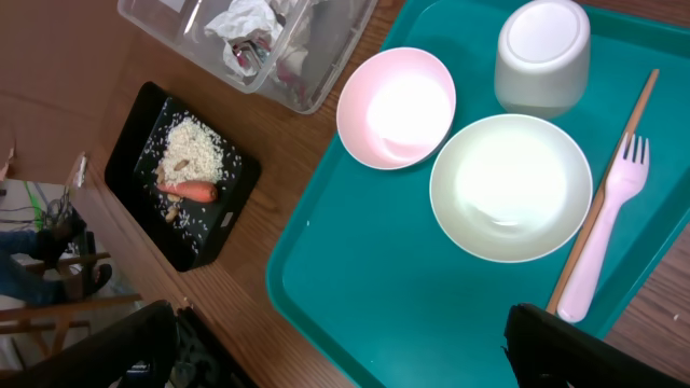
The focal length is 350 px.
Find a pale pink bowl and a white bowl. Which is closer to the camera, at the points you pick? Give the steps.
Pale pink bowl: pixel (396, 108), depth ≈ 37.1 cm
White bowl: pixel (510, 189), depth ≈ 31.1 cm
Compare the depths: 31.1 < 37.1
Closer to the camera: white bowl
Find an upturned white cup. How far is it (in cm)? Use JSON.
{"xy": [543, 54], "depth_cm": 24.3}
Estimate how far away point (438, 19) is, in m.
0.36
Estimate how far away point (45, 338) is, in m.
1.59
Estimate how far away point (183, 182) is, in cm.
49.8
